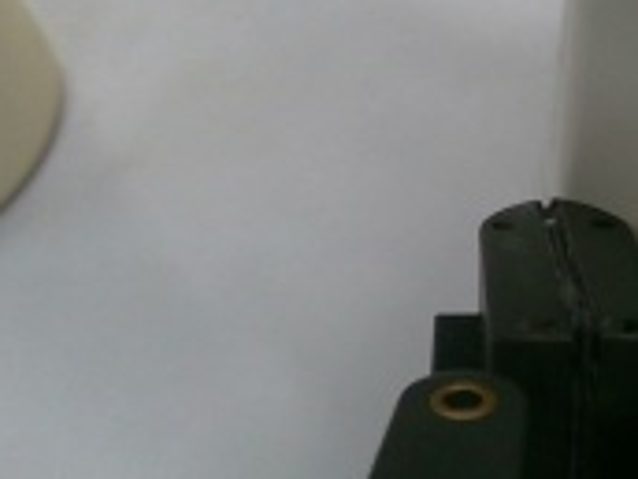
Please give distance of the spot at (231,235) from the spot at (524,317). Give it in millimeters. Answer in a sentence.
The segment joining the spot at (231,235) and the spot at (524,317) has a length of 88 millimeters.
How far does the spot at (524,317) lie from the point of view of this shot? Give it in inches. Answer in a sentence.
The spot at (524,317) appears at a camera distance of 3.2 inches.
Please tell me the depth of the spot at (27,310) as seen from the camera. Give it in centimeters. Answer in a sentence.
From where the picture was taken, the spot at (27,310) is about 16.1 centimeters away.
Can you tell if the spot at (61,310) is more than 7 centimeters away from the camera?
Yes
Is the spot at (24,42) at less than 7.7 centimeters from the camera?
No
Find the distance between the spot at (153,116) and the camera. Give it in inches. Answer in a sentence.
From the viewpoint of this photo, the spot at (153,116) is 7.1 inches away.
